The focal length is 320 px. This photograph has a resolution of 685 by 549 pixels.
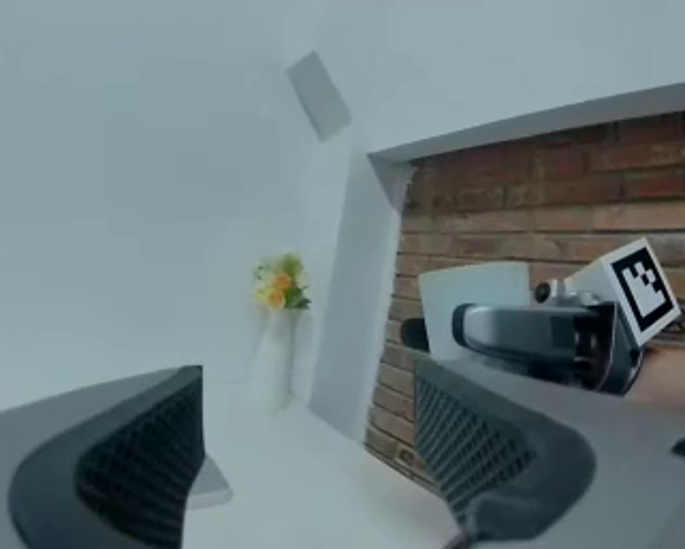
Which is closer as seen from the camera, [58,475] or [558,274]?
[58,475]

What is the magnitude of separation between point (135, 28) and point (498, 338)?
2.915 feet

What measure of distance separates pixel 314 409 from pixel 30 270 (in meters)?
0.702

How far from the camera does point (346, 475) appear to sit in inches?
20.33

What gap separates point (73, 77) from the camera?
0.464 m

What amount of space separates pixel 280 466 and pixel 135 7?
3.344 feet

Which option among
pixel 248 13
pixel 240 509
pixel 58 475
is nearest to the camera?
pixel 58 475

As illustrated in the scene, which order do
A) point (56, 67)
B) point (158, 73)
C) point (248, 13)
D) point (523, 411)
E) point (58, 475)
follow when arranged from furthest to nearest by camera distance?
point (248, 13)
point (158, 73)
point (56, 67)
point (523, 411)
point (58, 475)

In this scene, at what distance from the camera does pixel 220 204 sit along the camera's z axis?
28.57 inches

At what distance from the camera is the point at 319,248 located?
0.816 metres

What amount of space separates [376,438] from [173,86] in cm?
102.9

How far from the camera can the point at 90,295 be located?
56.7 centimetres

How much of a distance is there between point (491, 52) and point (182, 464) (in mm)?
784

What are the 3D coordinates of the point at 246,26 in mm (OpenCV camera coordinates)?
(-255, -669, 691)

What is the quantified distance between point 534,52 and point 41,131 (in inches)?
39.42

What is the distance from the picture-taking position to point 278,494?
0.436 meters

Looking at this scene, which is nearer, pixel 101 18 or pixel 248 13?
pixel 101 18

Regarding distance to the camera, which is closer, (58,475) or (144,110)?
(58,475)

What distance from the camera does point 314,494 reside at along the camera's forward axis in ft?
1.479

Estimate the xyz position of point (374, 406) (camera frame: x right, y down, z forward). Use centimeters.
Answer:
(8.9, 36.0, 86.7)

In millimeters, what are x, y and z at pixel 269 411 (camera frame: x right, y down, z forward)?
(-157, 311, 703)

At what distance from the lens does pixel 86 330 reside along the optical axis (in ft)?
1.863

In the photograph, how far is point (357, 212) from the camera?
806mm
